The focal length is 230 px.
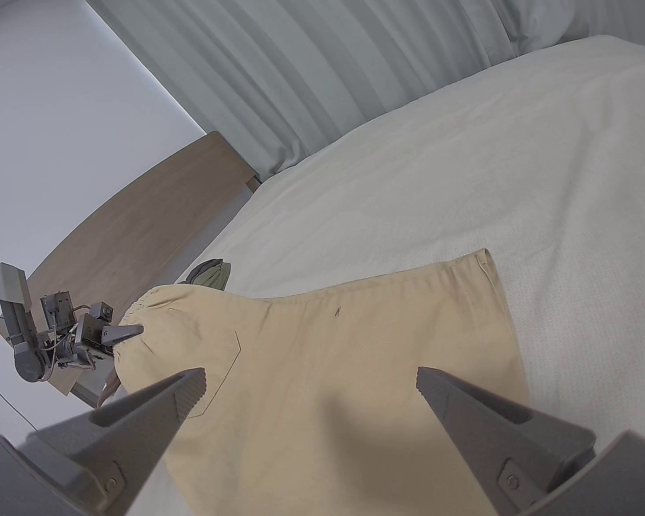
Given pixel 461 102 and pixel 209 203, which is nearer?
pixel 461 102

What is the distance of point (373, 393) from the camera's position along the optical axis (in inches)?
5.72

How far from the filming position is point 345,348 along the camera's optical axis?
0.188 m

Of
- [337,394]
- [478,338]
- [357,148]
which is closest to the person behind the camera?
[478,338]

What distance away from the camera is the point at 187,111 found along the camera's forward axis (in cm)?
111.8

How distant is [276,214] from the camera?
656 mm

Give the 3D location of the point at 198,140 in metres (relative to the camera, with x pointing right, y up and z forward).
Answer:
(-0.709, 0.675, 1.124)

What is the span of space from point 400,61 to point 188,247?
49.65 inches

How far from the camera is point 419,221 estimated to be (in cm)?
26.1

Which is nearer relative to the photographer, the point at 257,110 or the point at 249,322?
the point at 249,322

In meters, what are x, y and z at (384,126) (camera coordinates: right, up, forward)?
(0.222, 0.455, 0.724)

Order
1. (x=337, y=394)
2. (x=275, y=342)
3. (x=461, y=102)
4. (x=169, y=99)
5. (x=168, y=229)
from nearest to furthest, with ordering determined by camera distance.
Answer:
(x=337, y=394), (x=275, y=342), (x=461, y=102), (x=168, y=229), (x=169, y=99)

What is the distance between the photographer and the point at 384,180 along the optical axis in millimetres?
403

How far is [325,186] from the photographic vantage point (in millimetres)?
579

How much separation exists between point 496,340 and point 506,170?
0.216m

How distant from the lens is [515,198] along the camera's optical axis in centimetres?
18.8

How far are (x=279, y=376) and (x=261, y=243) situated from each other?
410mm

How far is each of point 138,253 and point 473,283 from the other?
1102 millimetres

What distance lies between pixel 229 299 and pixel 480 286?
0.916 feet

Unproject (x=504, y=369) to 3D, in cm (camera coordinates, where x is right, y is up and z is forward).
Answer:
(10.8, -6.5, 10.7)

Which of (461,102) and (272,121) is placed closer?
(461,102)

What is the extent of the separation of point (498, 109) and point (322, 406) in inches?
22.11

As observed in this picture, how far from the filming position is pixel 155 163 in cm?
97.9
